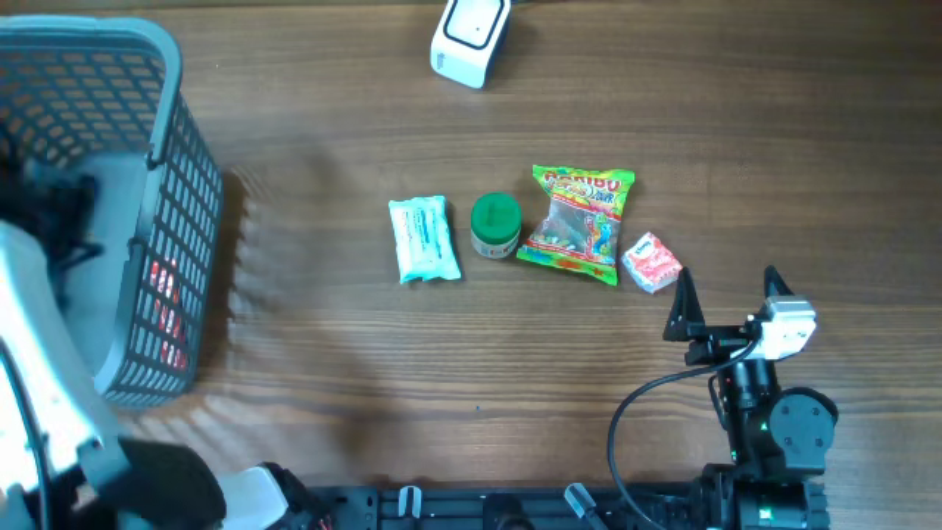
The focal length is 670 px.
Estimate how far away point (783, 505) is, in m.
0.63
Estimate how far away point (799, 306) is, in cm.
70.1
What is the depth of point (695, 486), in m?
0.72
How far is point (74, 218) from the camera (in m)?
0.62
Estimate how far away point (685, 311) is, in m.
0.69
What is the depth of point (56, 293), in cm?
61.4
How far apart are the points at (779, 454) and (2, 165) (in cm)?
69.3
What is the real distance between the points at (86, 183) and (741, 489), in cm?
69.3
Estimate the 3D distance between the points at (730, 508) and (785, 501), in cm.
5.0
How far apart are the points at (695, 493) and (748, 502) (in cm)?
9.6
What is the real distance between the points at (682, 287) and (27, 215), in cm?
61.0
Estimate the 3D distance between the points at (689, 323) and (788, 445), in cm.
14.9
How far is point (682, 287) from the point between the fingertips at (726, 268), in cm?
5.6
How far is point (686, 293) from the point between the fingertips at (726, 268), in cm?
7.0
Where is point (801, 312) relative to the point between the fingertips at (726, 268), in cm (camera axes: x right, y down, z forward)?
6.0, 4.5, -4.7
